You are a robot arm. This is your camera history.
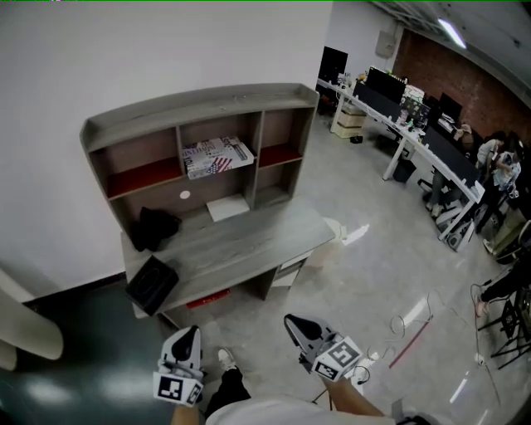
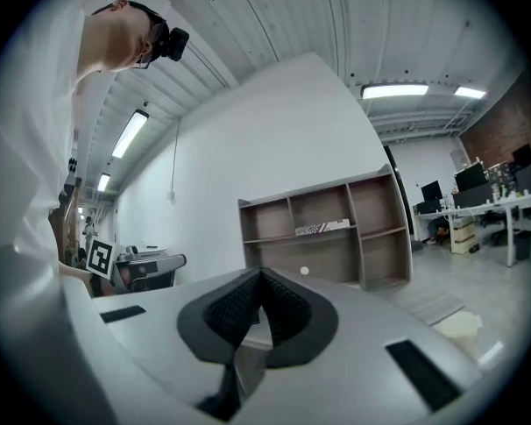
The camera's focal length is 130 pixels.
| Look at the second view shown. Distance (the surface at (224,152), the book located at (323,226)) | 102.4 centimeters |
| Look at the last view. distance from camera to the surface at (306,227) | 61.7 centimeters |
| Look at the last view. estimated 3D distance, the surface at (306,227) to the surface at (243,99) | 140.4 centimeters |
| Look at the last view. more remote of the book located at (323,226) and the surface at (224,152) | the surface at (224,152) |
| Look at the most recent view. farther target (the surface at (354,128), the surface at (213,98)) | the surface at (213,98) |
